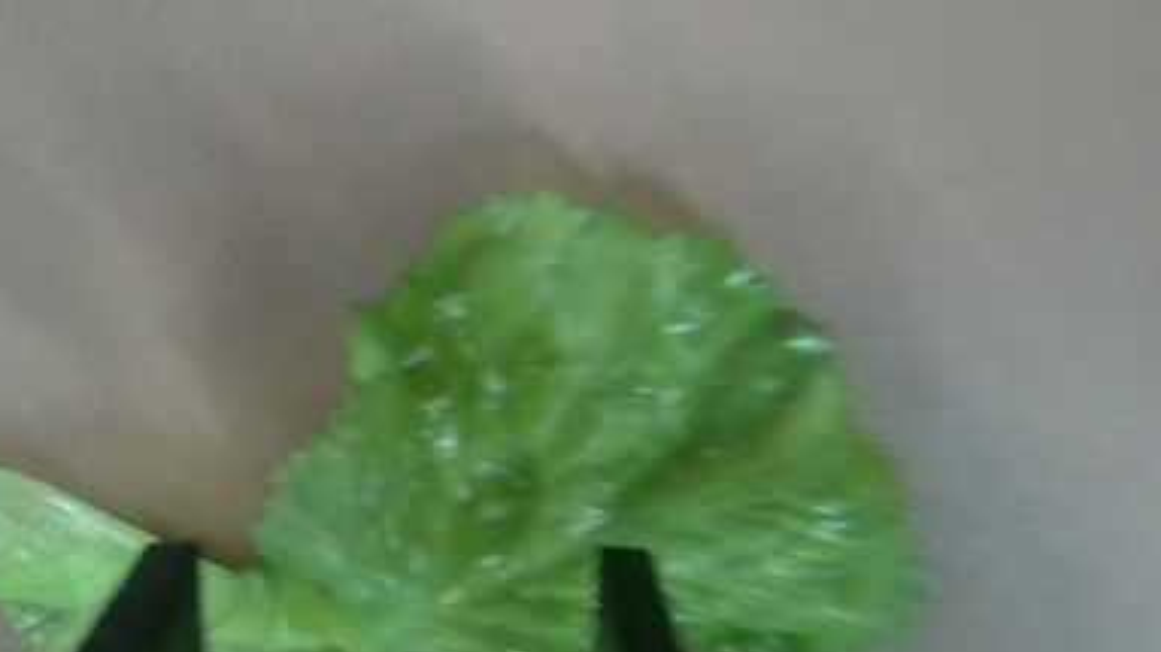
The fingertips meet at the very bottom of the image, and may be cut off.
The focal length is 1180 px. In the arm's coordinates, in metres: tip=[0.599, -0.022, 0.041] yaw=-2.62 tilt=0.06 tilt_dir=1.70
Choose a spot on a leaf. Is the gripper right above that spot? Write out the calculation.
Leaf: at (550, 468)
Going straight down, the gripper lands at: (411, 541)
Error right in the image ≈ 0.023 m
Error up in the image ≈ 0.012 m
Image right, in the arm's axes = (cos(yaw), sin(yaw)) = (cos(-2.62), sin(-2.62)) = (-0.867, -0.498)
Image up, in the arm's axes = (-sin(yaw), cos(yaw)) = (0.498, -0.867)
Move = error right * image right + error up * image up = 0.023 * (-0.867, -0.498) + 0.012 * (0.498, -0.867) = (-0.014, -0.022) m
Target = tip + move = (0.599, -0.022) + (-0.014, -0.022) = (0.585, -0.044) m
Distance to move = sqrt((-0.014)^2 + (-0.022)^2) = 0.026 m
Lined up (within 0.02 m)? 0.026 >= 0.02, so no
